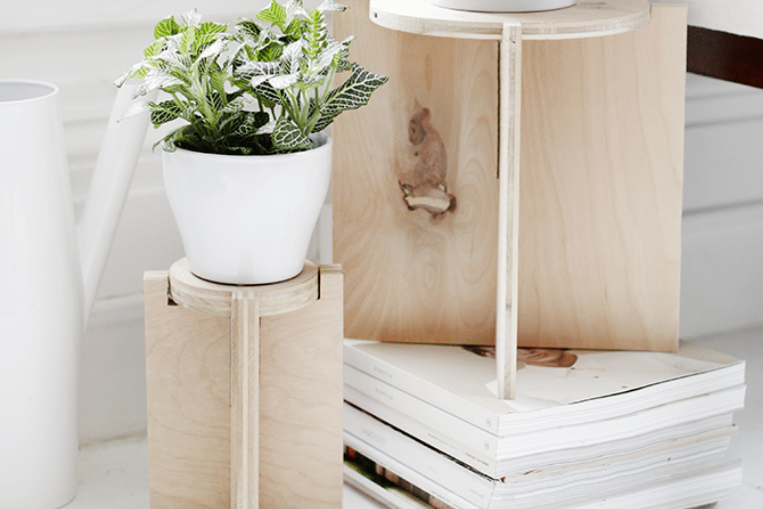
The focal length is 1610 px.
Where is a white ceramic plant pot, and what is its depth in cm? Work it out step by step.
Pixel: (247, 211)
Endpoints: (174, 216), (321, 204)
Size in the image = √((321 - 174)² + (216 - 204)²) = 147 px
True size ≈ 11.4 cm
Distance = focal length · true size / size in the image = 1610 · 11.4 / 147 = 124.9 cm
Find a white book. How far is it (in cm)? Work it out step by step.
Pixel: (544, 384)
Endpoints: (347, 363), (740, 384)
Size in the image = √((740 - 347)² + (384 - 363)²) = 394 px
True size ≈ 33.3 cm
Distance = focal length · true size / size in the image = 1610 · 33.3 / 394 = 136.1 cm
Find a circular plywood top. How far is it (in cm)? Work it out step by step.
Pixel: (532, 25)
Endpoints: (369, 15), (648, 17)
Size in the image = √((648 - 369)² + (17 - 15)²) = 279 px
True size ≈ 22.1 cm
Distance = focal length · true size / size in the image = 1610 · 22.1 / 279 = 127.5 cm
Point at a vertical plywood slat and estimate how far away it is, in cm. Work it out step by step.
Pixel: (509, 210)
Endpoints: (506, 397), (511, 23)
Size in the image = √((511 - 506)² + (397 - 23)²) = 374 px
True size ≈ 29.4 cm
Distance = focal length · true size / size in the image = 1610 · 29.4 / 374 = 126.6 cm
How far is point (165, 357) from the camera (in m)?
1.310
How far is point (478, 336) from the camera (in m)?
1.443
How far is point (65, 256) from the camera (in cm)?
134.3
